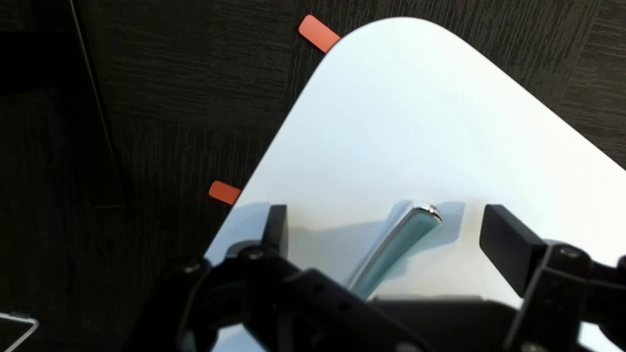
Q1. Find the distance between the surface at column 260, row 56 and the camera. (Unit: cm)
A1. around 75.6 cm

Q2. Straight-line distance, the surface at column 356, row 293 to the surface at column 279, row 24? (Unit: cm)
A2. around 67.8 cm

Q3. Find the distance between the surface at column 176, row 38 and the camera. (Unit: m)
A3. around 0.734 m

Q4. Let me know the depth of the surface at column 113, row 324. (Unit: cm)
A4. around 96.3 cm

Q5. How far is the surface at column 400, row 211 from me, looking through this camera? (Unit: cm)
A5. around 17.0 cm

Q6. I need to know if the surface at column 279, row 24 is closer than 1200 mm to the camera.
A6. yes

